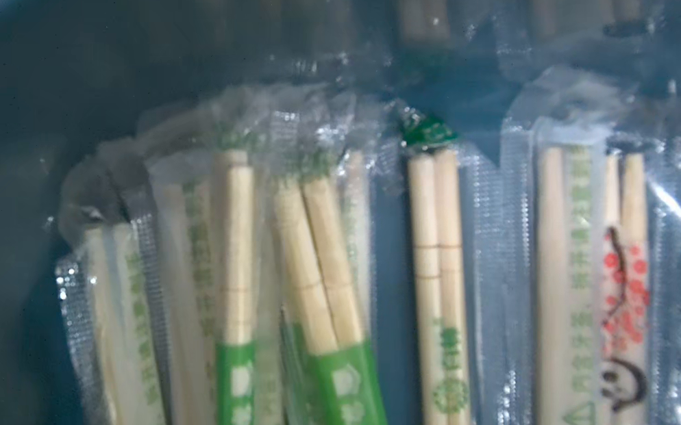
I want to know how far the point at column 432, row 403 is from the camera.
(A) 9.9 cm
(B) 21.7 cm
A
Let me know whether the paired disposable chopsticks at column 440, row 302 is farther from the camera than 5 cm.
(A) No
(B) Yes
B
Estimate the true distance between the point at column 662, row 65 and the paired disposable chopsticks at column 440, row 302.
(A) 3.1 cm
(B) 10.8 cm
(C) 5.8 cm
C
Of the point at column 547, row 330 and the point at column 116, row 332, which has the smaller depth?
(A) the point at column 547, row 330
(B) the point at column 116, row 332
B
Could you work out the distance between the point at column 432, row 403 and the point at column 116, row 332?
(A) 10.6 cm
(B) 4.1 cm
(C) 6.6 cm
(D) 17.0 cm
C
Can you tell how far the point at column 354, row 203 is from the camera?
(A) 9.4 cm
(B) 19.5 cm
A
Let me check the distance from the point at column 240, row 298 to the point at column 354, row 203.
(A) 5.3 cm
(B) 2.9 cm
B
